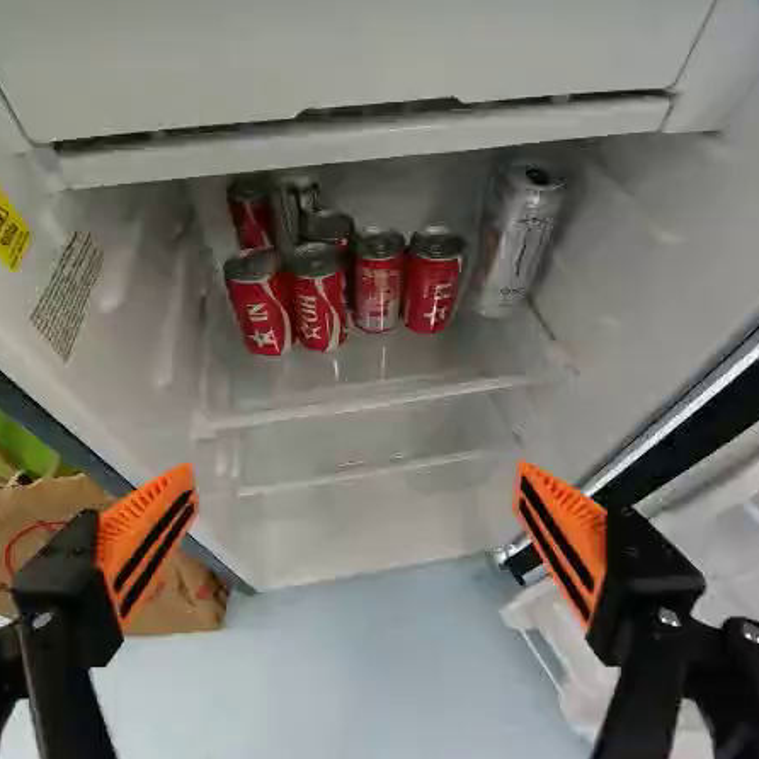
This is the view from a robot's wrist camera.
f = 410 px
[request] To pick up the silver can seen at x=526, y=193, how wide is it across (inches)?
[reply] 2.7 inches.
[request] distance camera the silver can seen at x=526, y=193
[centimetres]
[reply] 35.8 centimetres.
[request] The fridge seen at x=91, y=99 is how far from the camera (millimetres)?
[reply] 170 millimetres.
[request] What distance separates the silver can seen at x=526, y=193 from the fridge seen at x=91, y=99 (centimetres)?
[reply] 32.9 centimetres.
